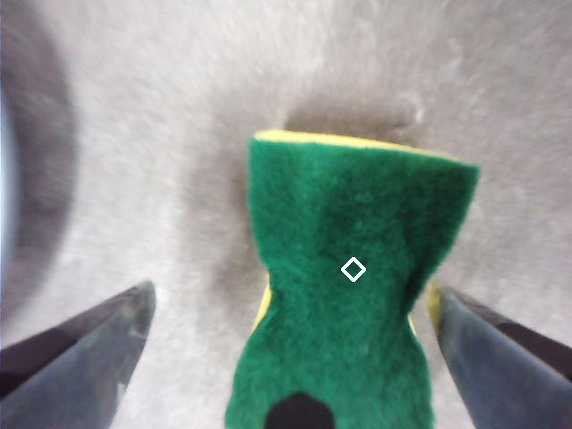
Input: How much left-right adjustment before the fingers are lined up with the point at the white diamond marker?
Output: Right by 1.8 cm.
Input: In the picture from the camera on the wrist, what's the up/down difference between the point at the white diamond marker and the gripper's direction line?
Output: Up by 1.3 cm.
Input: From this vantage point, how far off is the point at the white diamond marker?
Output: ~12.0 cm.
